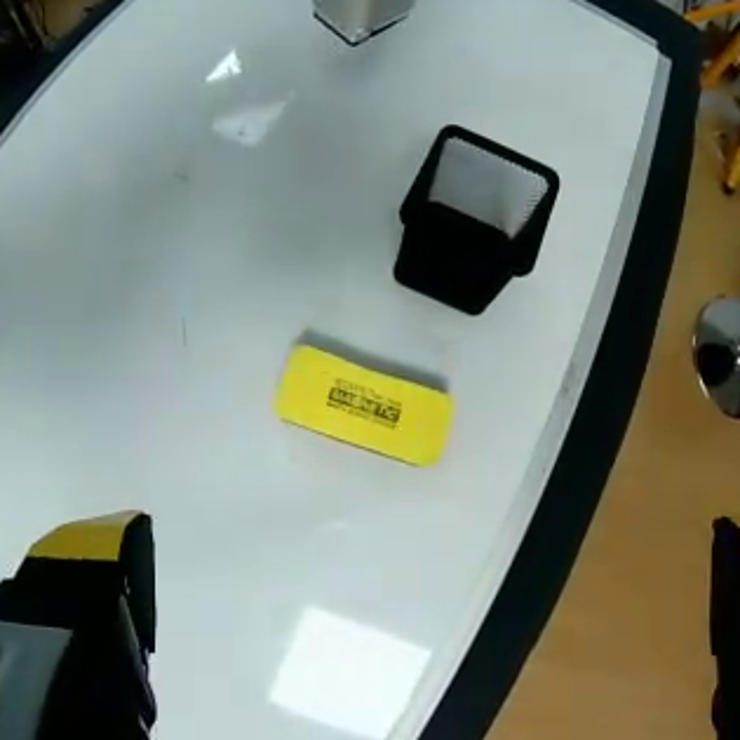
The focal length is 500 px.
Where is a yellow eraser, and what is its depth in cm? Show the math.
Location: (370, 409)
Edge pixels: (282, 378), (446, 435)
Span in pixels = √((446 − 282)² + (435 − 378)²) = 174 px
Real span ≈ 10.9 cm
Depth = focal length × real span / span in pixels = 500 × 10.9 / 174 = 31.3 cm
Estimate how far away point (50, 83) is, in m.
0.357
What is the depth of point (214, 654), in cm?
25.7
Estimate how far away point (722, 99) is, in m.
1.631
